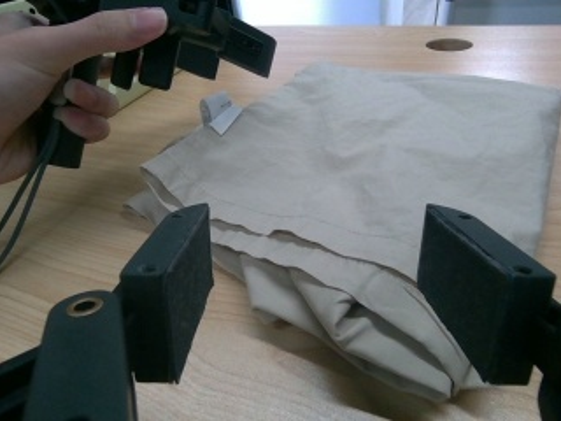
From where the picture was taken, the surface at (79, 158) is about 22.0 cm away.
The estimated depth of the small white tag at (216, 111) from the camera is 23.9 cm.
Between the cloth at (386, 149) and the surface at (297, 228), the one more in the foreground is the surface at (297, 228).
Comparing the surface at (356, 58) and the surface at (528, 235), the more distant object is the surface at (356, 58).
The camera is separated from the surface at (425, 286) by 10.4 cm.
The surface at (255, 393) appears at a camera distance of 13.7 cm.
